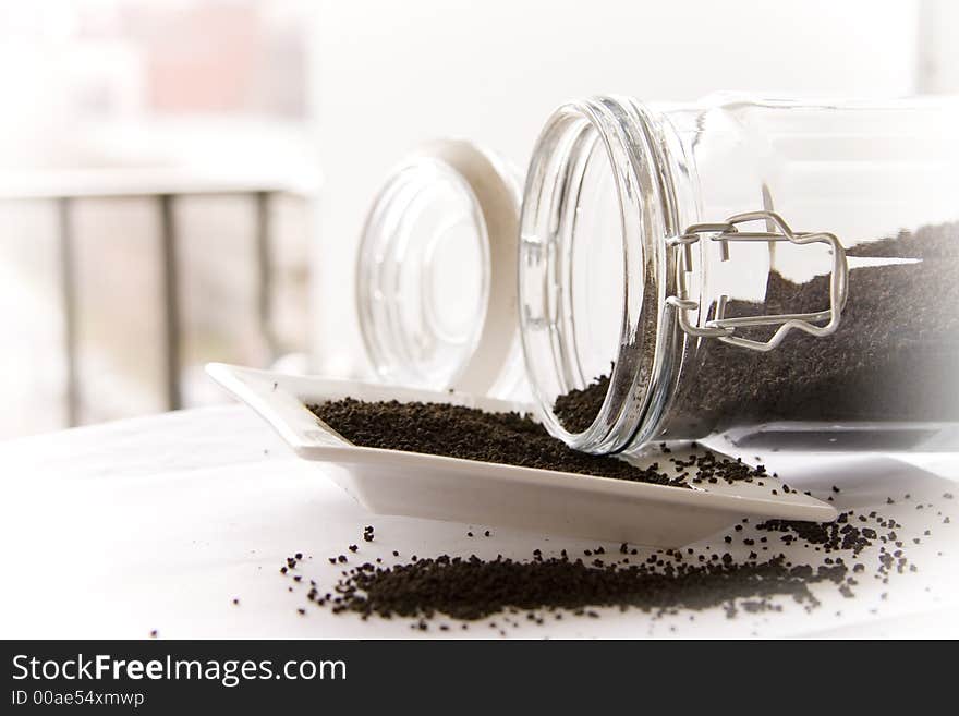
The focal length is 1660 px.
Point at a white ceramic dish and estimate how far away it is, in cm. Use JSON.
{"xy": [499, 481], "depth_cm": 43.0}
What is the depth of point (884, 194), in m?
0.487
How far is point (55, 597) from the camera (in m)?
0.417
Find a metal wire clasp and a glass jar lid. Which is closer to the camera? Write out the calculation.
Metal wire clasp: pixel (781, 320), depth ≈ 44.4 cm
Glass jar lid: pixel (441, 270), depth ≈ 72.8 cm
Compare the depths: 44.4 < 72.8
Closer to the camera: metal wire clasp
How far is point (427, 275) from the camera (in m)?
0.689
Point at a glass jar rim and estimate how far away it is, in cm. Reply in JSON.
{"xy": [640, 267], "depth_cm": 48.6}
